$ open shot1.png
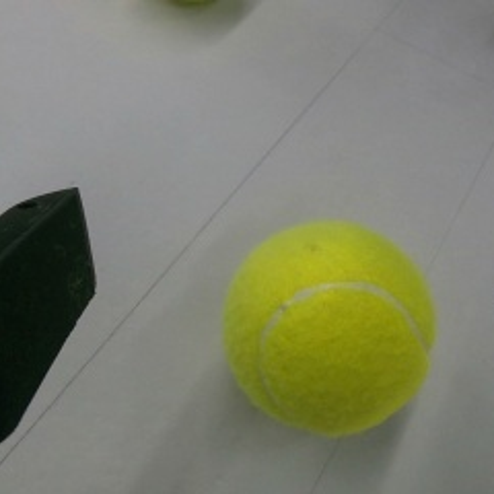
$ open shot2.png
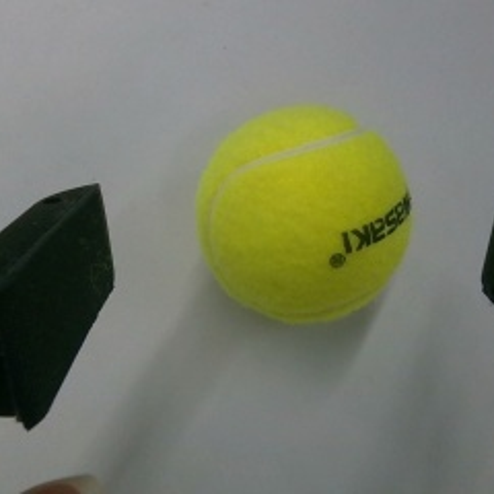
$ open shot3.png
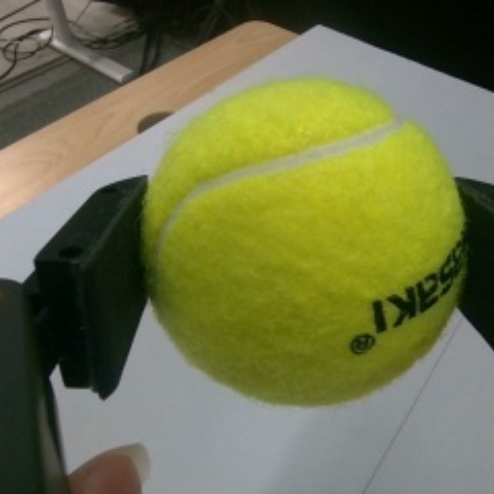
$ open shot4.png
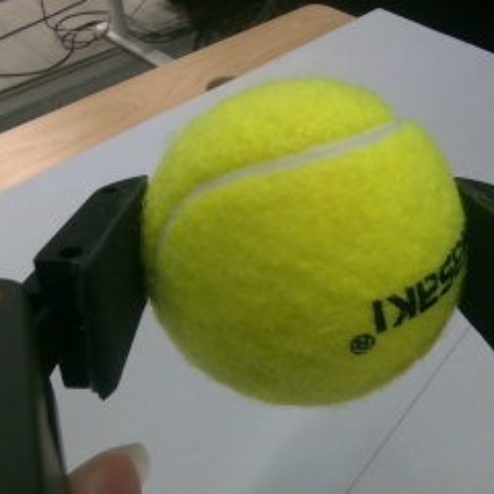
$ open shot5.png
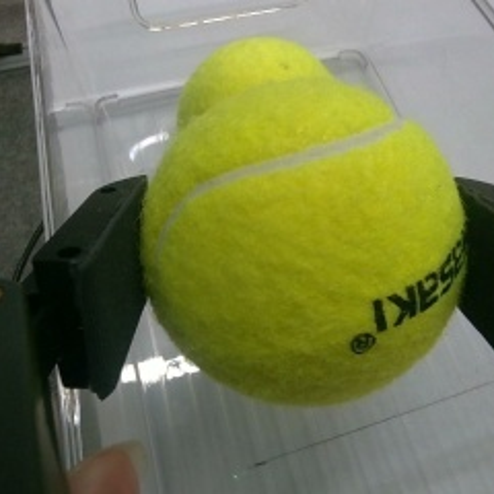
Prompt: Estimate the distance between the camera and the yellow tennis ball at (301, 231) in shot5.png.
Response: ~7.7 centimeters

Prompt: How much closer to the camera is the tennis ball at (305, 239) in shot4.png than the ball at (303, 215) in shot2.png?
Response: 3.3 centimeters

